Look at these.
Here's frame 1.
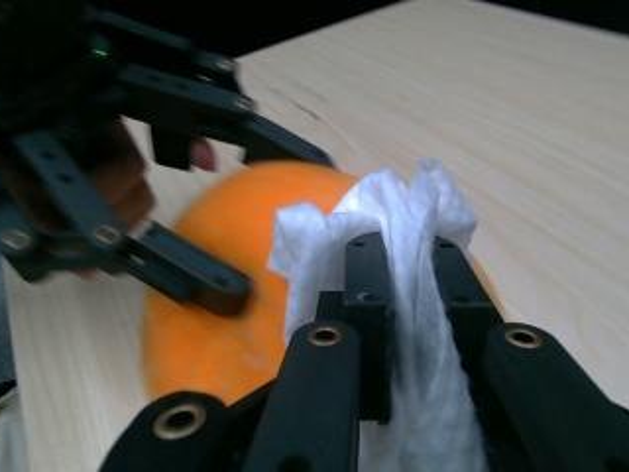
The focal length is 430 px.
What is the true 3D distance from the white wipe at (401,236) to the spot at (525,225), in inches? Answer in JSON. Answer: {"value_in": 7.7}
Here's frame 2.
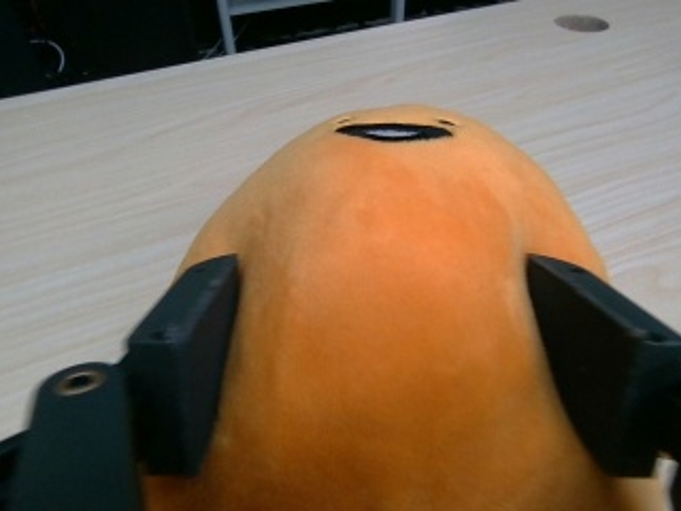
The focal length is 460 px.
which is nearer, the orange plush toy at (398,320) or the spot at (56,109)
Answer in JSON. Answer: {"value": "orange plush toy at (398,320)"}
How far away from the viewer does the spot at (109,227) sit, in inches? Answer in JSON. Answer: {"value_in": 9.7}
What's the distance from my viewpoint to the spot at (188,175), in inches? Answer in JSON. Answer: {"value_in": 10.9}
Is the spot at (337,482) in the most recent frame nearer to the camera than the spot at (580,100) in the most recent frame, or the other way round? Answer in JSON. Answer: {"value": "spot at (337,482) in the most recent frame"}
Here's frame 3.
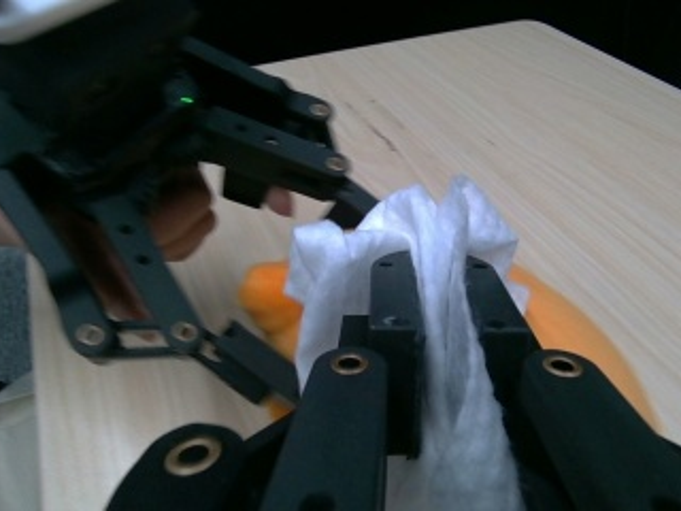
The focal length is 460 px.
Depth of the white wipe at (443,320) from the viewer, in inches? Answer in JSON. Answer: {"value_in": 3.4}
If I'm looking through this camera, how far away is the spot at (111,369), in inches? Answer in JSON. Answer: {"value_in": 9.6}
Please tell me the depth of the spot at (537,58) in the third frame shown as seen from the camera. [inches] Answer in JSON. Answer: {"value_in": 20.1}
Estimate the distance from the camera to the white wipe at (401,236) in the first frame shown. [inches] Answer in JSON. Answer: {"value_in": 3.8}
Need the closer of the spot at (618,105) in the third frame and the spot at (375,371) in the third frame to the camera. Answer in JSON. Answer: {"value": "spot at (375,371) in the third frame"}
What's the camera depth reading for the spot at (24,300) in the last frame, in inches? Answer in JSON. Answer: {"value_in": 44.8}
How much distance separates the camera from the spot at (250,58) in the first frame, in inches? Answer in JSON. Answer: {"value_in": 20.8}
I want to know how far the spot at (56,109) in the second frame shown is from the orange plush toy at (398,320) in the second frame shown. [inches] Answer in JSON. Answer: {"value_in": 14.4}
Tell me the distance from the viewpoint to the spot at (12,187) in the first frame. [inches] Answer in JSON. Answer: {"value_in": 6.1}
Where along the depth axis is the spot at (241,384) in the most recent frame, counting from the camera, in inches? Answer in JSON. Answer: {"value_in": 5.0}
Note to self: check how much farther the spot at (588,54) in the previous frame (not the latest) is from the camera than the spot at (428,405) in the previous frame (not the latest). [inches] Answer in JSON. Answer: {"value_in": 12.3}
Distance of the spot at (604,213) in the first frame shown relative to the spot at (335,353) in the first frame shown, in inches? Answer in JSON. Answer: {"value_in": 10.3}
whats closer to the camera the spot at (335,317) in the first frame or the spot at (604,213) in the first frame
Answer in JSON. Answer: {"value": "spot at (335,317) in the first frame"}
